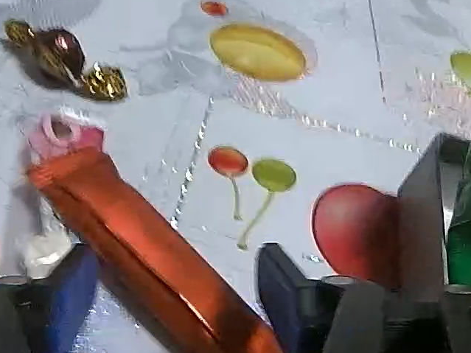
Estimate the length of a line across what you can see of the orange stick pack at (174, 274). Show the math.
Physical size: about 2.6 cm
Edges: (139, 307), (198, 253)
Size in pixels = sqrt((198 - 139)^2 + (307 - 253)^2) = 80 px
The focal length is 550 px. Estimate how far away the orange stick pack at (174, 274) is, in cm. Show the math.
Distance from the camera = focal length * physical size / size in pixels = 550 * 2.6 / 80 = 17.9 cm
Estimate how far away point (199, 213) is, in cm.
20.6
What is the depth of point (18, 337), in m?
0.077
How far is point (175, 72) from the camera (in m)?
0.269
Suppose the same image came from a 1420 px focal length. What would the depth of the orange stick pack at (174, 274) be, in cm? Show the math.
Distance from the camera = focal length * physical size / size in pixels = 1420 * 2.6 / 80 = 46.1 cm
